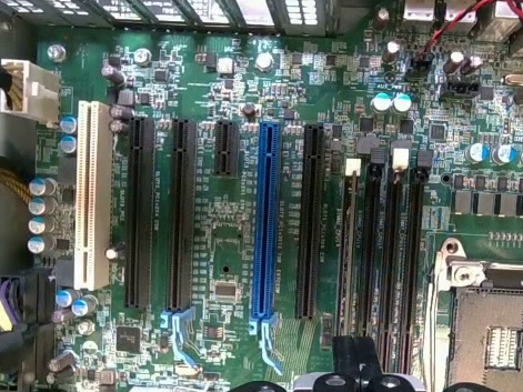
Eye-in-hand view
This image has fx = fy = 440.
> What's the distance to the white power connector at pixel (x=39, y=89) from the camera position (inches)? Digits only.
7.5
